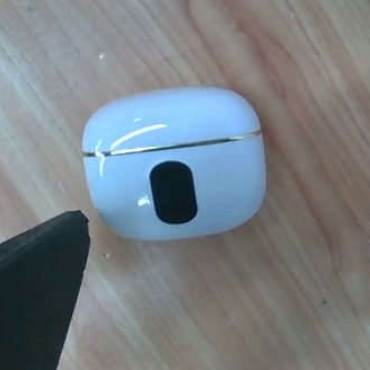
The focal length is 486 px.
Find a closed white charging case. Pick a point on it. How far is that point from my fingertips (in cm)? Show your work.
Where the fingertips would meet: pixel (227, 228), depth ≈ 14.9 cm
Closed white charging case: pixel (174, 164), depth ≈ 13.5 cm
Ahead = object depth − fingertip depth = 13.5 − 14.9 = -1.4 cm
Right of the fingertips ≈ -1.4 cm
Down from the fingertips ≈ -2.0 cm
Total distance = √(ahead² + right² + down²) = √((-1.4)² + (-1.4)² + (-2.0)²) = 2.8 cm
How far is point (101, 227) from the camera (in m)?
0.164
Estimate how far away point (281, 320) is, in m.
0.172
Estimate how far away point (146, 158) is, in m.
0.135
